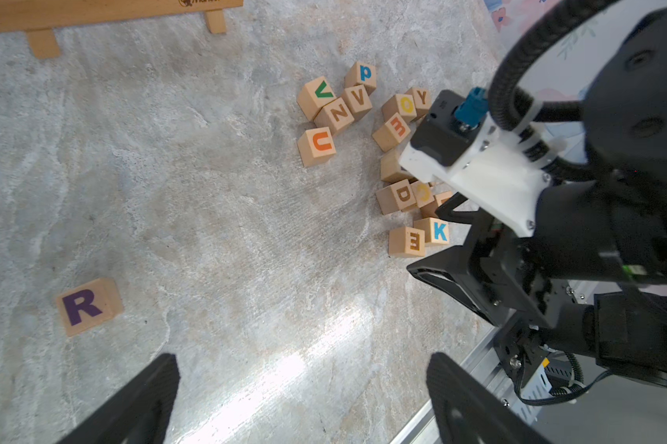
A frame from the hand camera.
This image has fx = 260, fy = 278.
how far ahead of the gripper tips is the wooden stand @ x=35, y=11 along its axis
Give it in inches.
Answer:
around 6.6 in
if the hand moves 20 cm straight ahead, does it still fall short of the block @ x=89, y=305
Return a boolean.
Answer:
false
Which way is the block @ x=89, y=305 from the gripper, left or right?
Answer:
left
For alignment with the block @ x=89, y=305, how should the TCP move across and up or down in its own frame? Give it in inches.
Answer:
left by 6.1 in, down by 2.0 in
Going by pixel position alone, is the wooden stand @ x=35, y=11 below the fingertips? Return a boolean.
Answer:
false
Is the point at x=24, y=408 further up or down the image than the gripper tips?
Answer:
down
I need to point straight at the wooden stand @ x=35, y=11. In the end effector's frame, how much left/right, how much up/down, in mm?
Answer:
left by 193 mm, up by 126 mm
